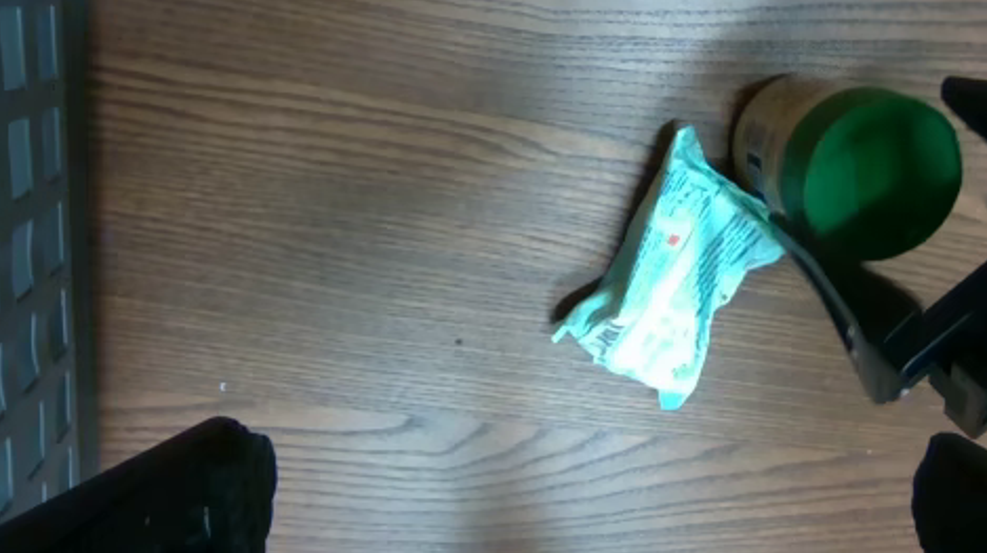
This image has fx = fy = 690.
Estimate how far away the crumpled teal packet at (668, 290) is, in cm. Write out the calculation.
Physical size ≈ 10.9 cm
Edges: (617, 373), (734, 186)
Size in the image = √((734 − 617)² + (373 − 186)²) = 221 px
Distance from the camera = focal length × physical size ÷ size in the image = 690 × 10.9 ÷ 221 = 34.0 cm
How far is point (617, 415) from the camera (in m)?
0.372
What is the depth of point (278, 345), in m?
0.336
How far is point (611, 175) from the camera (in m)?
0.332
